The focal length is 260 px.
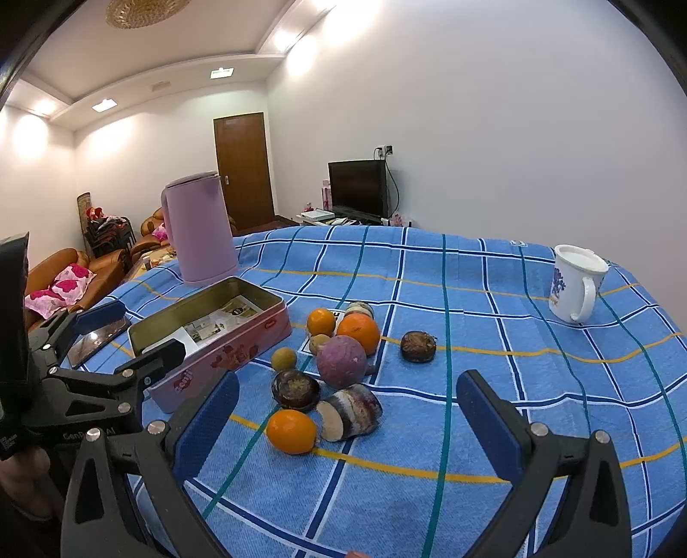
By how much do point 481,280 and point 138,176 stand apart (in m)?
4.668

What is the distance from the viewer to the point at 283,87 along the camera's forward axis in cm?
284.2

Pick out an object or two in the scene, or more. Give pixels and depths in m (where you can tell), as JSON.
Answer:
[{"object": "purple round fruit", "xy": [341, 361], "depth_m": 0.224}, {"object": "white mug", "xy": [575, 283]}]

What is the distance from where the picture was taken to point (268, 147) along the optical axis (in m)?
3.896

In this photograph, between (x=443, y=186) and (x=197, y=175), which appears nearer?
(x=197, y=175)

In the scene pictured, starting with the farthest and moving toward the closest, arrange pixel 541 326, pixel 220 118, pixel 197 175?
pixel 220 118 > pixel 197 175 > pixel 541 326

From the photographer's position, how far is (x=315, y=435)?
187 millimetres

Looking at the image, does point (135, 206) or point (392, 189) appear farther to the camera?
point (135, 206)

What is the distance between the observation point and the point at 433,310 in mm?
354

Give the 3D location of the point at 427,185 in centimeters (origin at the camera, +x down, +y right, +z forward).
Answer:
(-73.1, 53.3, 158.4)

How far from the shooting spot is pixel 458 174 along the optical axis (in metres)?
1.347

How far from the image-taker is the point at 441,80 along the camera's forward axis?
112.7 centimetres

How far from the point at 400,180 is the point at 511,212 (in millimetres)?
880

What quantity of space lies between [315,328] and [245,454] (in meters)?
0.168

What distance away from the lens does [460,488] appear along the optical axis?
5.56 inches

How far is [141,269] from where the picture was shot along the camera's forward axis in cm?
166.5

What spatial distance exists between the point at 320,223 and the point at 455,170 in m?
1.295

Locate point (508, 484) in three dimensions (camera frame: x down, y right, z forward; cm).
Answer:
(14.3, 12.3, 13.3)
